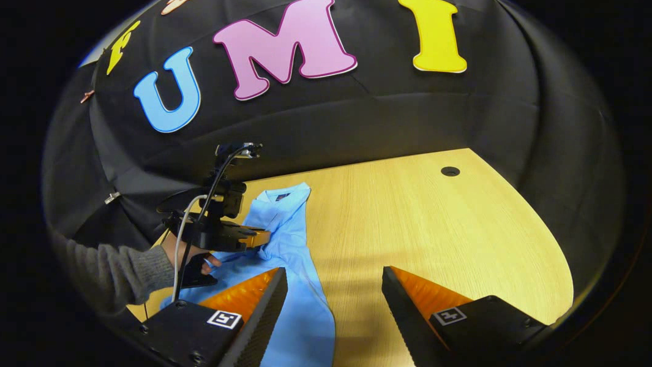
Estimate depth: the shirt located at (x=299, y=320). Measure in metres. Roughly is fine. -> 0.20 m.
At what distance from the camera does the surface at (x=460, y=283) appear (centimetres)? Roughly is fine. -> 18 cm.
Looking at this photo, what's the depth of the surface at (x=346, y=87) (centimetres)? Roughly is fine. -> 45 cm.
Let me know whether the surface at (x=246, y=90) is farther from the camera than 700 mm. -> No.
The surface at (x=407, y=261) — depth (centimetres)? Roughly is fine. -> 25 cm.
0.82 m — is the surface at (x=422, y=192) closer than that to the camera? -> Yes.
